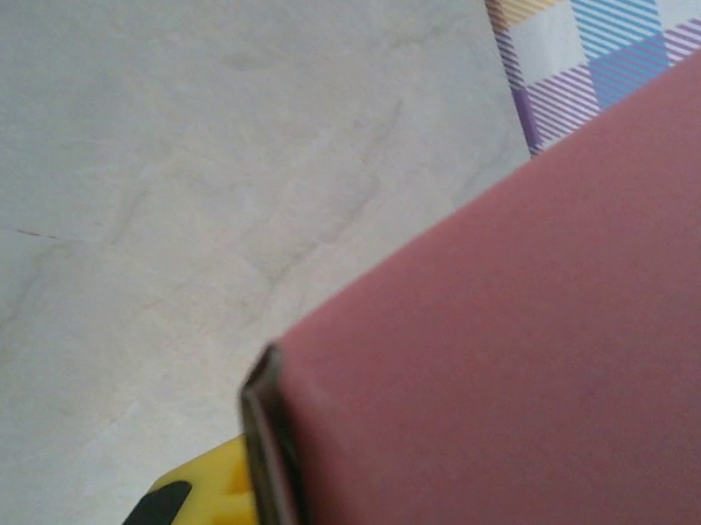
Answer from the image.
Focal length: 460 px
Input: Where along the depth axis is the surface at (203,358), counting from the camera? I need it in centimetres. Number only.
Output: 30.4
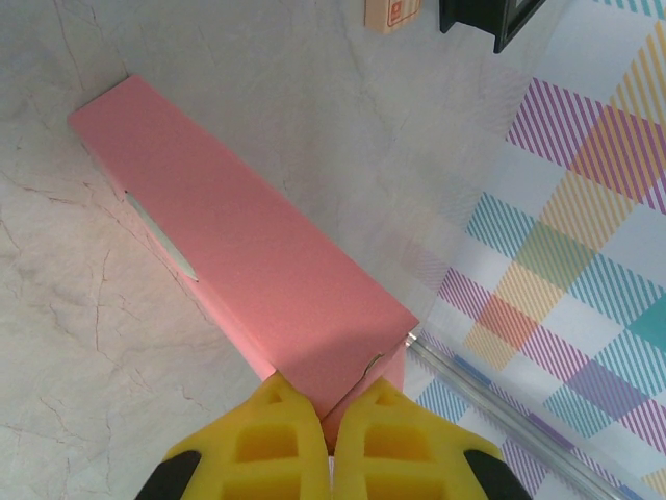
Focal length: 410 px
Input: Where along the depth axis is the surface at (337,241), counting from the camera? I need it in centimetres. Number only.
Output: 33.1
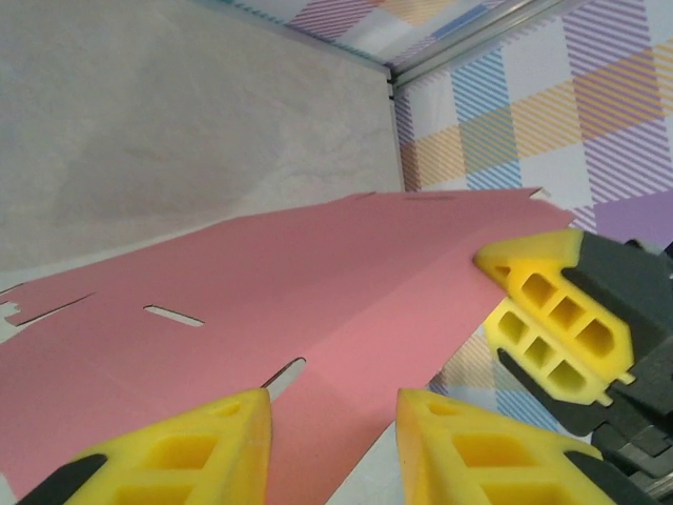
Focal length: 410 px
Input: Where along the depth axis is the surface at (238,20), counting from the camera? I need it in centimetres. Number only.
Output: 50.3
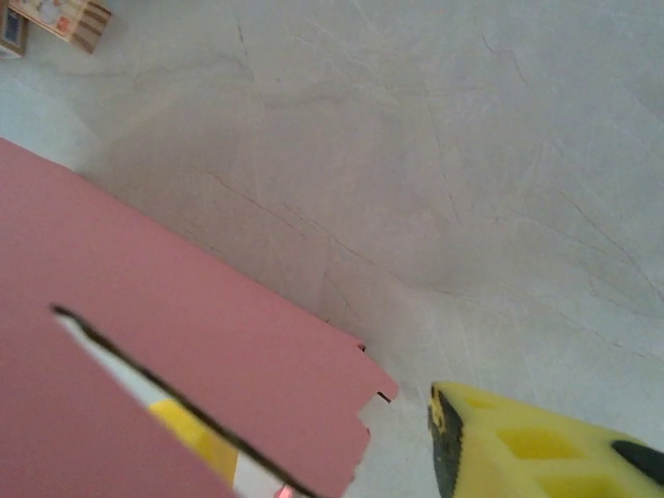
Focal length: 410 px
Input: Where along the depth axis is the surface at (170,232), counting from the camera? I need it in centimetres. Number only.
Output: 21.5
